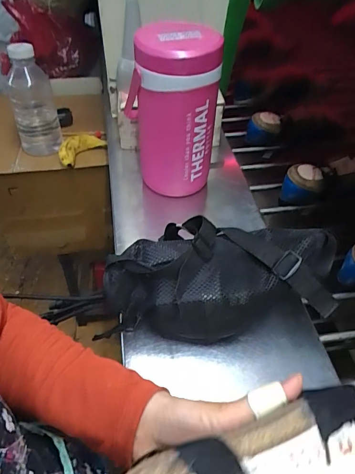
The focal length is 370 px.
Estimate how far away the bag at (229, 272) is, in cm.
44.9
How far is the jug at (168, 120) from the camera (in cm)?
55.7
